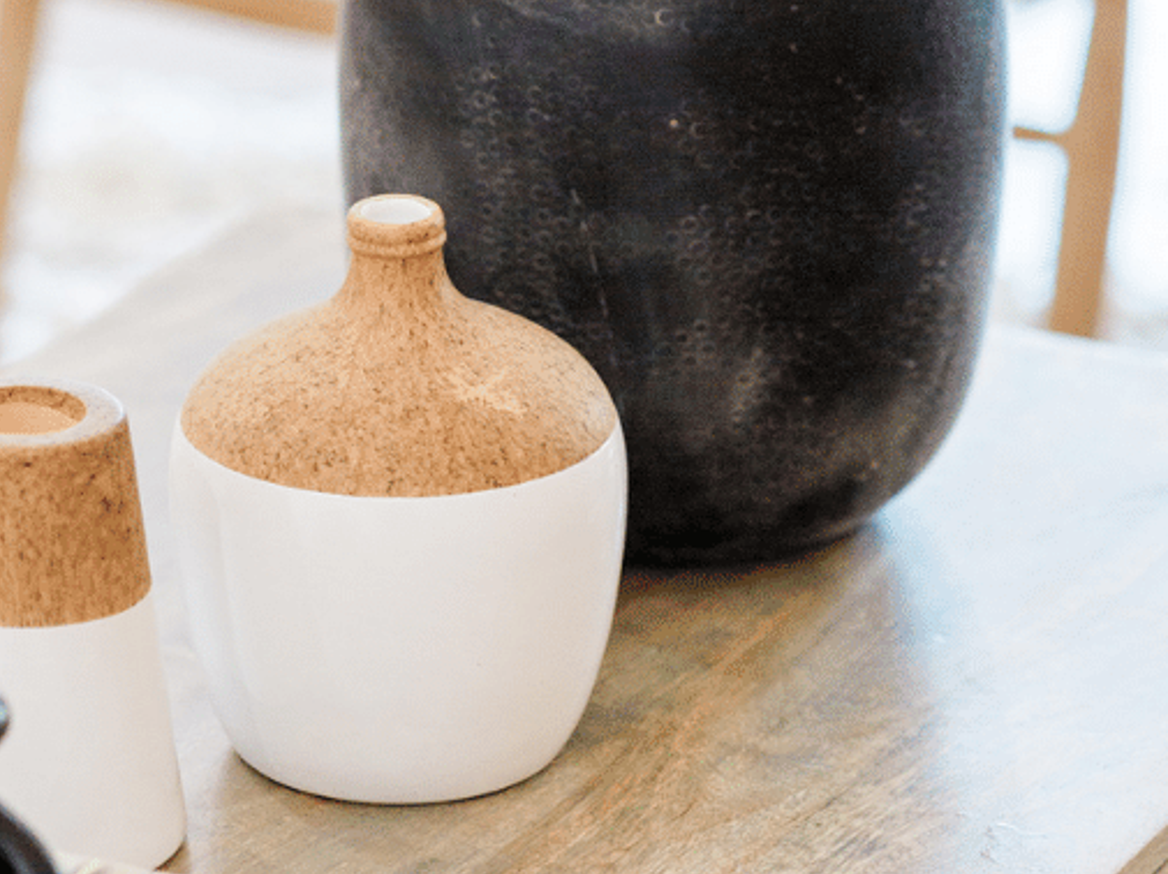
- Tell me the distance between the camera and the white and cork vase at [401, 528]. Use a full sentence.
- The z-distance from the camera to the white and cork vase at [401, 528] is 5.4 ft.
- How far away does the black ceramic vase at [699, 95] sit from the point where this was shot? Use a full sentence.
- The distance from the camera to the black ceramic vase at [699, 95] is 5.7 ft.
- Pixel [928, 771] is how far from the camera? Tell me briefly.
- The z-distance from the camera to pixel [928, 771] is 5.6 ft.
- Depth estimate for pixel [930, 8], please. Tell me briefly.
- Judging by eye, pixel [930, 8] is 5.7 ft from the camera.
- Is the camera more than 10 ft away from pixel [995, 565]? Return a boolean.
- false
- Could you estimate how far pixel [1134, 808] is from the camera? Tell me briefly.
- The z-distance from the camera to pixel [1134, 808] is 5.5 ft.
